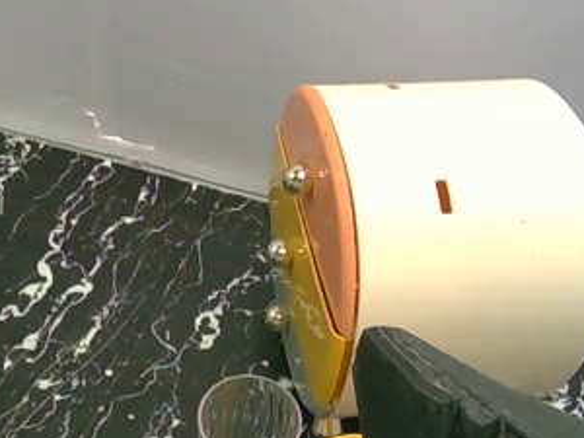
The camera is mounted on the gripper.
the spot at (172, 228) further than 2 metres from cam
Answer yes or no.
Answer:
no
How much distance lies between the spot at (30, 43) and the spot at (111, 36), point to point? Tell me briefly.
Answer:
About 0.105 metres.
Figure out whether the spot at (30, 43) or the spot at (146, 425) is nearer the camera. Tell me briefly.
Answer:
The spot at (146, 425) is closest.
